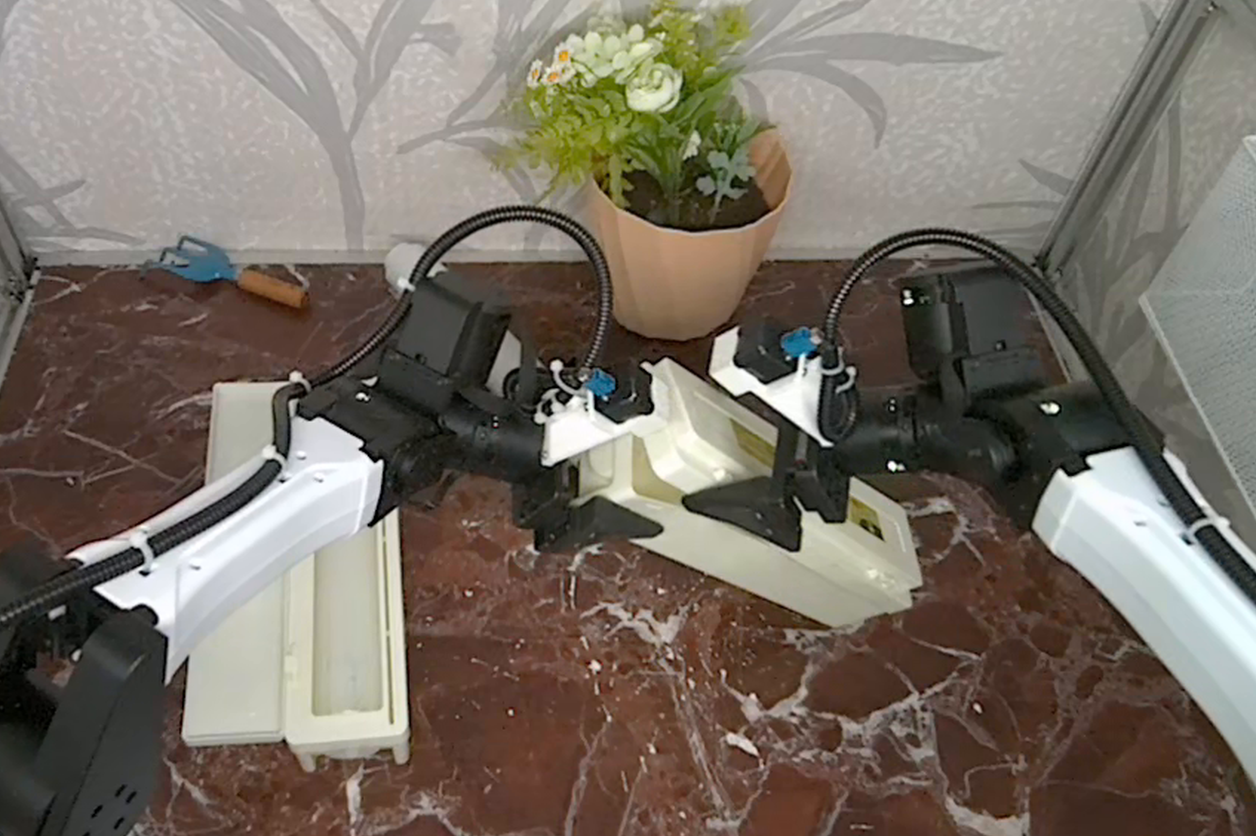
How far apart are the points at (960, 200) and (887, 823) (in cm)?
68.6
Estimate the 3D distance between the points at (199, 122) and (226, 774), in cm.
64.0
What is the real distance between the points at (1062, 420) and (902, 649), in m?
0.432
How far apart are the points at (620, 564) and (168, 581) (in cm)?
56.7
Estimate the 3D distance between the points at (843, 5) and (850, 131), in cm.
15.6
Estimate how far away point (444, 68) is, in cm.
108.7
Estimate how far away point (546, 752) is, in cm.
88.3
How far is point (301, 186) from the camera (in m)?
1.199
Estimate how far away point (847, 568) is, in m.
0.846
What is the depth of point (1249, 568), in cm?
49.6
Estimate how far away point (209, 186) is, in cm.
119.6
